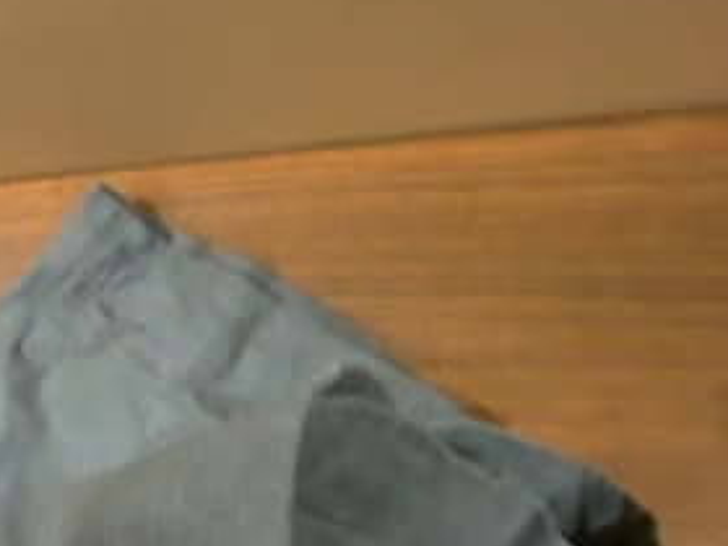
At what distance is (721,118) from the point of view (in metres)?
0.46

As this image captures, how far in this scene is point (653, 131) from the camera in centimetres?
46.6

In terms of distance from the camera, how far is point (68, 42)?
0.42 m

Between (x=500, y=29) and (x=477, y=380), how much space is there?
165 millimetres

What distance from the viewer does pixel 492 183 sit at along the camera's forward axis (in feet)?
1.54

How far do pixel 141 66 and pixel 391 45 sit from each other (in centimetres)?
13.0

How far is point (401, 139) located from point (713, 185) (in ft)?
0.52

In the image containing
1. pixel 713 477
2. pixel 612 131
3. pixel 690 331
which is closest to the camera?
pixel 713 477

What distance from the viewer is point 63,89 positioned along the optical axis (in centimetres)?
45.7

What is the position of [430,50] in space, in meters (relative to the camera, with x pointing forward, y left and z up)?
(0.428, -0.030, 0.107)

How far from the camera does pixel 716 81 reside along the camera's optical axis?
1.465 ft

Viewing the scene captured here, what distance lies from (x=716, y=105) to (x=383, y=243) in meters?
0.18

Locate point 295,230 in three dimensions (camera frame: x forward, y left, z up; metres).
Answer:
(0.479, 0.041, 0.024)

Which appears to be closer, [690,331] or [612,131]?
[690,331]

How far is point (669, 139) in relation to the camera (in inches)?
18.22

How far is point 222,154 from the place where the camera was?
1.677ft

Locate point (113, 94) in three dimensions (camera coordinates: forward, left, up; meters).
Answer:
(0.461, 0.141, 0.100)

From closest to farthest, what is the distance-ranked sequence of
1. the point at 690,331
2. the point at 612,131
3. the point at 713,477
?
the point at 713,477, the point at 690,331, the point at 612,131

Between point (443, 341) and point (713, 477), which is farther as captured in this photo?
point (443, 341)

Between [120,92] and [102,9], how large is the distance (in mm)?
64

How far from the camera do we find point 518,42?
0.42 m

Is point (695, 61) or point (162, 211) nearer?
point (695, 61)

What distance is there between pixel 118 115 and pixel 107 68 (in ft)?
0.14
